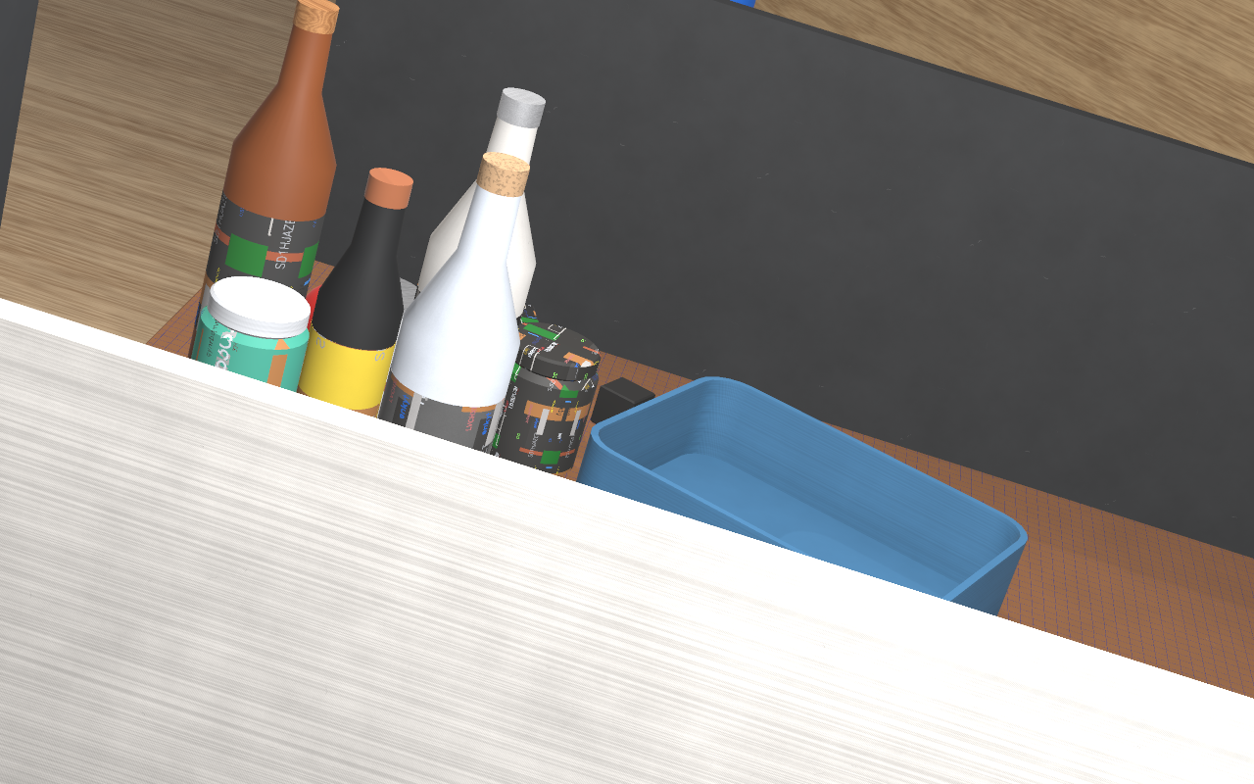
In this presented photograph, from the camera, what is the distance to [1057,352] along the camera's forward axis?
2028mm

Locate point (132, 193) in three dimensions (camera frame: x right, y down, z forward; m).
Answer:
(-0.839, -0.337, 3.708)

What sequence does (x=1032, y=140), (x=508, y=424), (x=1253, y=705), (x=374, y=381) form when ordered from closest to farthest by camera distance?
(x=1253, y=705), (x=374, y=381), (x=508, y=424), (x=1032, y=140)

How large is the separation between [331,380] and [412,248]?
1.971 ft

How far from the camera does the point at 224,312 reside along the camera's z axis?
1404 mm

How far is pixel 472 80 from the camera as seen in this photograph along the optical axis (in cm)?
201.5

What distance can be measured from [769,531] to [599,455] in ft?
0.58

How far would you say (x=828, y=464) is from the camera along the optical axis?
67.39 inches

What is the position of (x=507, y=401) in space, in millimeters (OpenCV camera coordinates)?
(-88, 7, 1620)

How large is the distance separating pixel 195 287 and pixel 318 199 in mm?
1910

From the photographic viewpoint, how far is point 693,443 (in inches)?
68.97

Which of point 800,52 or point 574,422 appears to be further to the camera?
point 800,52

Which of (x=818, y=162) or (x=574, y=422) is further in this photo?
(x=818, y=162)

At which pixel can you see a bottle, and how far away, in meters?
(279,171), 1.550 meters

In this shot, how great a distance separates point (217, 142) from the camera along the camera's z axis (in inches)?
159.11

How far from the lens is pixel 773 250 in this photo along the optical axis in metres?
2.03

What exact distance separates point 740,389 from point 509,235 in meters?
0.43

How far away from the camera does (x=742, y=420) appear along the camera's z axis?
5.719 ft
